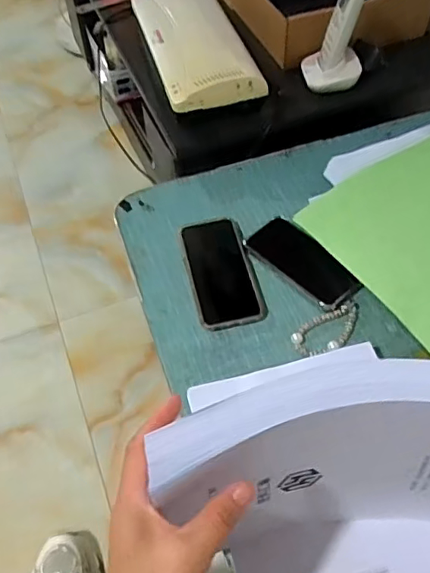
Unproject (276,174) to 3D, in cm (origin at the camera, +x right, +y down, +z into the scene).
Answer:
(9.1, -16.6, 80.5)

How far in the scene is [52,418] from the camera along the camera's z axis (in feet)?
3.61

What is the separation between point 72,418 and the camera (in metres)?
1.11

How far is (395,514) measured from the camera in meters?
0.50

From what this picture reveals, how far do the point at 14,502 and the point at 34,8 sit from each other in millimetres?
1767

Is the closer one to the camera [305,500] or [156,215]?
[305,500]

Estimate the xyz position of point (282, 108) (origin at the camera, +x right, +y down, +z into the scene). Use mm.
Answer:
(100, -264, 809)

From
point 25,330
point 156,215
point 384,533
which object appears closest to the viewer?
point 384,533

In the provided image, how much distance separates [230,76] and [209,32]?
110 millimetres

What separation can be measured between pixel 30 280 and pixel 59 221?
193 mm

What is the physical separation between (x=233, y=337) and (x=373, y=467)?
0.22 m

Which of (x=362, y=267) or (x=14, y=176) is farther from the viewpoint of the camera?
(x=14, y=176)

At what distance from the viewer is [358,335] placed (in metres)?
0.65

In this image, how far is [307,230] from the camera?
0.72 meters

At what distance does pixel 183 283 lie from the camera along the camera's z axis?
0.70 meters

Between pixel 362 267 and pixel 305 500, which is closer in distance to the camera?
pixel 305 500

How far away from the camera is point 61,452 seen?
108.5cm

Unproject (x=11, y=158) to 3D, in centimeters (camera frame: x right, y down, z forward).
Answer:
(-59.3, -37.3, 156.6)

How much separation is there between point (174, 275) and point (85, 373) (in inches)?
24.20

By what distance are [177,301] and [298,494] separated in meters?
0.28

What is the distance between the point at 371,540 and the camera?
492 millimetres

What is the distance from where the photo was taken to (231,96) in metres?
0.77

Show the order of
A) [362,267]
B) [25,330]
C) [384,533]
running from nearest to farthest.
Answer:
1. [384,533]
2. [362,267]
3. [25,330]
